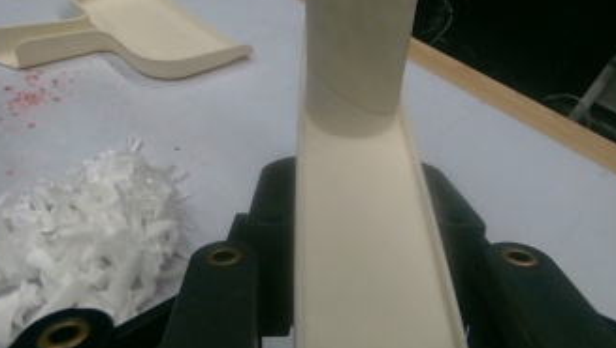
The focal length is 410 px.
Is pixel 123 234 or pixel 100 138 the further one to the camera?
pixel 100 138

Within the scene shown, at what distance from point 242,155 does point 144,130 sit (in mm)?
71

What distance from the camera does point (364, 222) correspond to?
81 millimetres

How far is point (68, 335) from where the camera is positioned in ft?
0.200

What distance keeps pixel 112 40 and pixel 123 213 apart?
0.203m

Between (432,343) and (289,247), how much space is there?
0.031 meters

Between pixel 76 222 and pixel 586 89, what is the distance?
5.577 ft

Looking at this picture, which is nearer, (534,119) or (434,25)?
(534,119)

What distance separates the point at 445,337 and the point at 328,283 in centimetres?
2.1

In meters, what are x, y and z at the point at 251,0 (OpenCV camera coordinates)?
(-0.066, -0.203, 0.482)

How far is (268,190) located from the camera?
9.3 cm

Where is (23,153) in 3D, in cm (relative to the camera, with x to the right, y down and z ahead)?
(-17.8, -1.3, 25.7)

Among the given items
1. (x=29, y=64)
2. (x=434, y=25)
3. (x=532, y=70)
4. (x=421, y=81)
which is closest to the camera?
(x=29, y=64)

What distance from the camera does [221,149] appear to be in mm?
289

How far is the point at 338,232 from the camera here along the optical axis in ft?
0.260

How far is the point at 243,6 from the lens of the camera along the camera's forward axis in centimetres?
46.8

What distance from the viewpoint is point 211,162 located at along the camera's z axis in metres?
0.278

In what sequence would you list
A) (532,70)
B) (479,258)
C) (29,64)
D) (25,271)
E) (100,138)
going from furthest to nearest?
1. (532,70)
2. (29,64)
3. (100,138)
4. (25,271)
5. (479,258)

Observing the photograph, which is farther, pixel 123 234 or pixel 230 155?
pixel 230 155

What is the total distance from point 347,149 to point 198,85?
276 mm

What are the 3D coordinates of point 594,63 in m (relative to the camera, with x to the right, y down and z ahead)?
(0.996, -0.387, 1.404)

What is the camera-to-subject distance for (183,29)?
40.2 centimetres

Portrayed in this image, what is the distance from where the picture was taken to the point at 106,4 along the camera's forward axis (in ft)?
1.362
